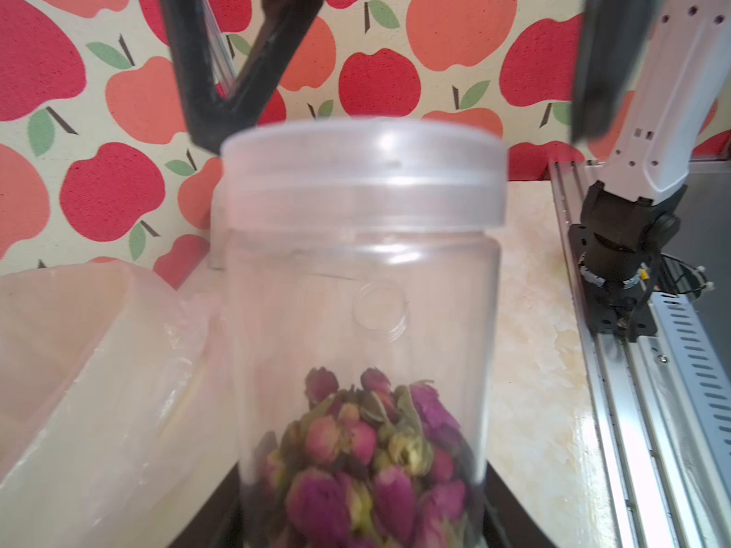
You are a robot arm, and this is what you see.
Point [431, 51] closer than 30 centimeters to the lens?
no
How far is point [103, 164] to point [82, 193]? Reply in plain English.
Straight-line distance, point [103, 164] to point [82, 193]: 6.2 centimeters.
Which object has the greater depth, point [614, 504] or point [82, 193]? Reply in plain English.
Of point [614, 504] and point [82, 193], the one sitting further away is point [82, 193].
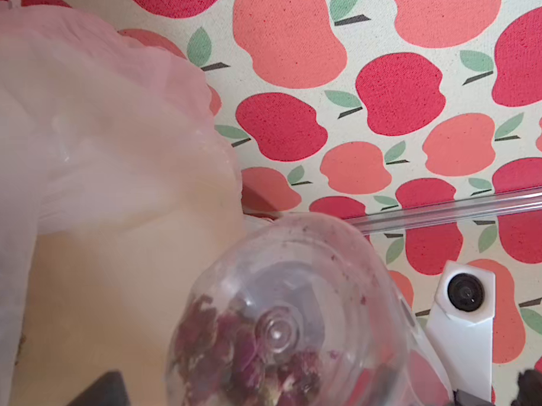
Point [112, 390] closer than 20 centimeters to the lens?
yes
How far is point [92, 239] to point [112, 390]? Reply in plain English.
Straight-line distance, point [92, 239] to point [112, 390]: 28.7 centimeters.
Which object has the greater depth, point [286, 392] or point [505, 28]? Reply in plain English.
Of point [286, 392] and point [505, 28], the one sitting further away is point [505, 28].
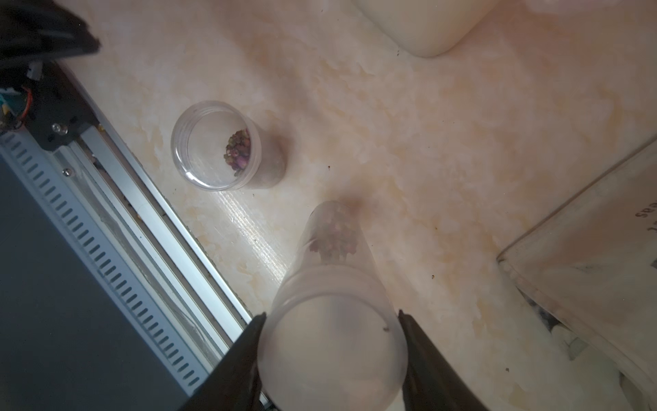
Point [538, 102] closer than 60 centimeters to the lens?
yes
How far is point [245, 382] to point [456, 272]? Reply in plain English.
Straight-line distance, point [245, 382] to point [456, 272]: 30.6 centimeters.
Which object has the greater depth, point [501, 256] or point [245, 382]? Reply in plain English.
Of point [501, 256] and point [245, 382], the one sitting further away is point [501, 256].
